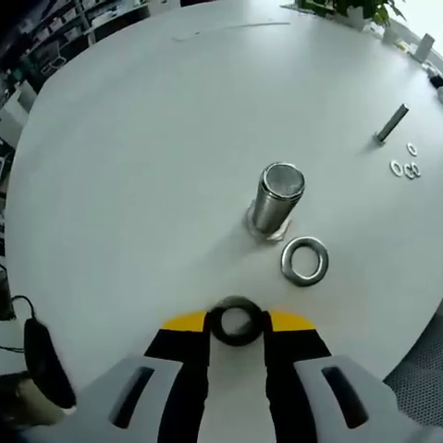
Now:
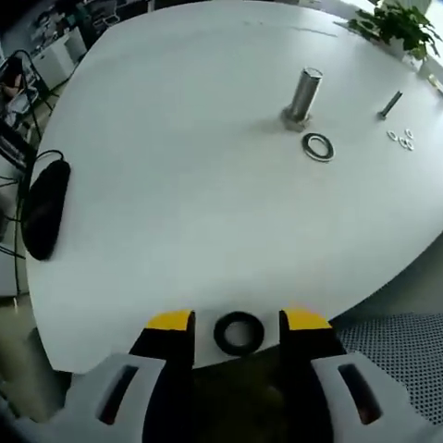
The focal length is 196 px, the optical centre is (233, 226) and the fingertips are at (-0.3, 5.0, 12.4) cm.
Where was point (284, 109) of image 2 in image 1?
[246, 213]
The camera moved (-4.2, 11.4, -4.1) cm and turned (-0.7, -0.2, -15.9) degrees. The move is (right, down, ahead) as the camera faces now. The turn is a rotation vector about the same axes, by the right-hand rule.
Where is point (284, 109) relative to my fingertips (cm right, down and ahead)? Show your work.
Same point in image 1: (246, 213)
Lens distortion: too large to triangulate
Depth ≈ 16.7 cm
Right of the camera ≈ 5.1 cm
Down from the camera ≈ -11.7 cm
From the fingertips = (right, down, depth) - fingertips = (5.1, -11.7, 16.7) - (-0.3, 5.0, 12.4) = (5.4, -16.7, 4.3) cm
If I closed now, would that point be between the fingertips? no
